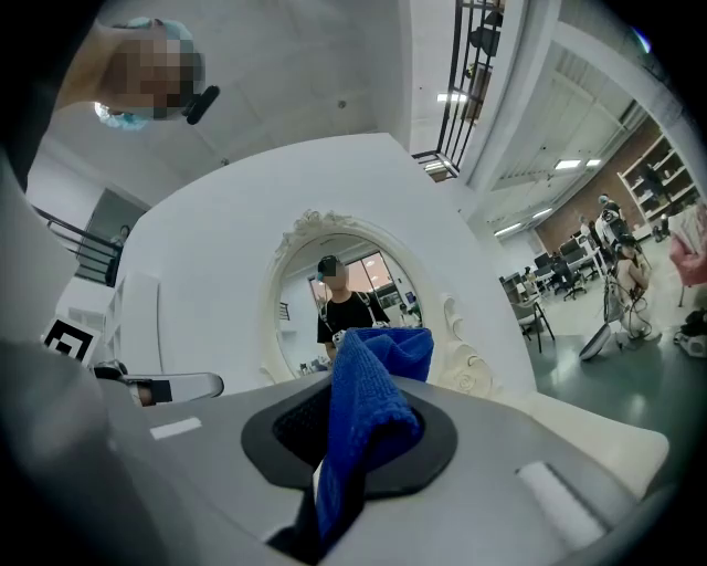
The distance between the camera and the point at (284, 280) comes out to 57.6 cm.
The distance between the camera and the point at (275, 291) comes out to 53.7 cm.
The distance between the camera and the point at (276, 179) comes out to 70.3 cm.
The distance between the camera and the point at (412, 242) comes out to 49.9 cm.
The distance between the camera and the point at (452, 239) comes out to 49.1 cm.
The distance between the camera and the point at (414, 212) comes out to 53.3 cm.
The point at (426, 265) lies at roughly 46.5 cm from the camera.
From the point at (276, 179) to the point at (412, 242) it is 71.6 cm.
